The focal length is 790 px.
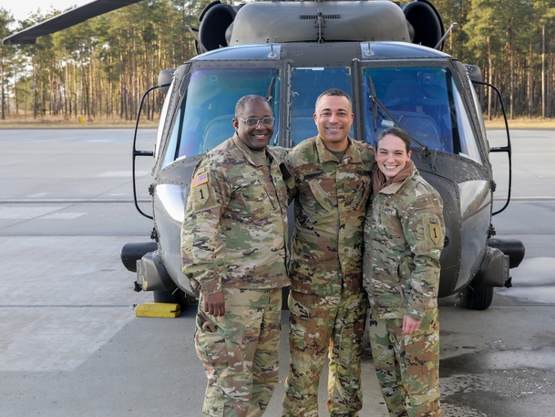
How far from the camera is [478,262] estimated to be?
15.2 ft

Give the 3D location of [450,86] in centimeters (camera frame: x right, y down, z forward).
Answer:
(112, -79, 504)

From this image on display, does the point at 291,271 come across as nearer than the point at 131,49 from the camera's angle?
Yes

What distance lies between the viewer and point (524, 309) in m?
5.90

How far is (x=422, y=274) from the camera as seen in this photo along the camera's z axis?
3.18 metres

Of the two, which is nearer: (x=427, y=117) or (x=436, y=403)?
(x=436, y=403)

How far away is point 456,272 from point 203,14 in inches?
143

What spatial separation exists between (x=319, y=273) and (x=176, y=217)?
4.60ft

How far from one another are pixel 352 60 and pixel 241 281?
230 cm

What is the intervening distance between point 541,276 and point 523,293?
0.67 meters

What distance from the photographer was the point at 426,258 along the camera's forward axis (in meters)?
3.18

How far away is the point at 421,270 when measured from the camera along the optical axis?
3191 millimetres

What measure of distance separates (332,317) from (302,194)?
20.9 inches

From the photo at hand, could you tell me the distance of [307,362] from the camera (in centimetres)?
333

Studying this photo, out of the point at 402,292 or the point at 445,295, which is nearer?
the point at 402,292

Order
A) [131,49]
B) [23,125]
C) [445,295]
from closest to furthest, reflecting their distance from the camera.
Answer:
[445,295]
[23,125]
[131,49]

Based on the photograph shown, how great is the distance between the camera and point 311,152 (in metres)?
3.37

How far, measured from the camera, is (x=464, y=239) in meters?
4.40

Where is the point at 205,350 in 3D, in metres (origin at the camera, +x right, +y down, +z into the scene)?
(-0.29, 0.57, 3.23)

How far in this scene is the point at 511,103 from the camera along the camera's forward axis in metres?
68.6

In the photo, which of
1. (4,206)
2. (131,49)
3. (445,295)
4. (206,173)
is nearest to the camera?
(206,173)

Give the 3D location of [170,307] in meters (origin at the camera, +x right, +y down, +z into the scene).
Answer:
(-0.78, 0.72, 5.87)

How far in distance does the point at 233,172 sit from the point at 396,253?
745mm
